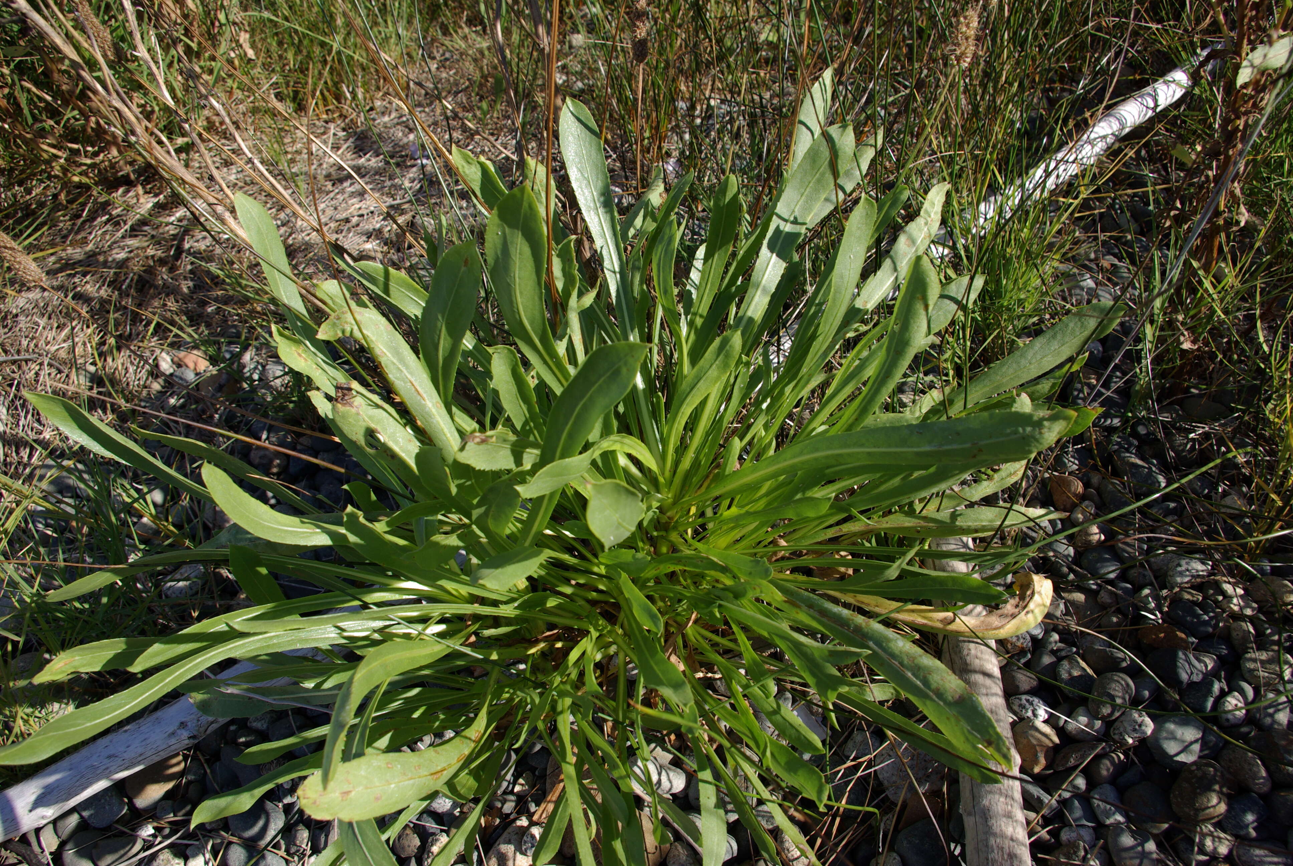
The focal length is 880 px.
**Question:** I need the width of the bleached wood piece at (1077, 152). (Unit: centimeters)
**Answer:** About 2.5 centimeters.

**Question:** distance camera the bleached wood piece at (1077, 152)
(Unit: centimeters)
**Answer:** About 78.6 centimeters.

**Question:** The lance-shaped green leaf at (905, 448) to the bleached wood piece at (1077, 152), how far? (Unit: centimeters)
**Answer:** About 50.1 centimeters.

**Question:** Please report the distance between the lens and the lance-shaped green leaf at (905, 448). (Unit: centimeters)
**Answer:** About 43.9 centimeters.

